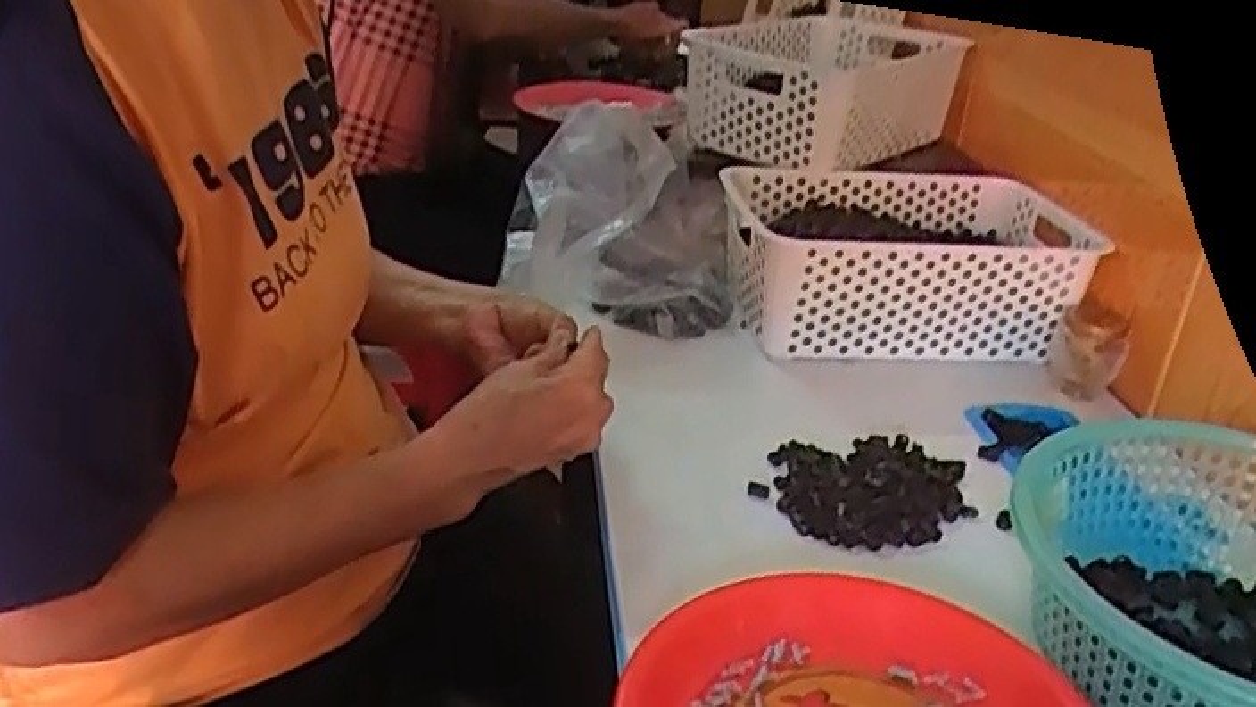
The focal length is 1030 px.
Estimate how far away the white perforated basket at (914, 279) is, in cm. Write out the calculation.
Opposite edges: (728, 242), (1113, 249)
True size ≈ 34.3 cm
Size in pixels = √((1113 − 728)² + (249 − 242)²) = 385 px
Distance = focal length × true size / size in pixels = 1030 × 34.3 / 385 = 91.8 cm
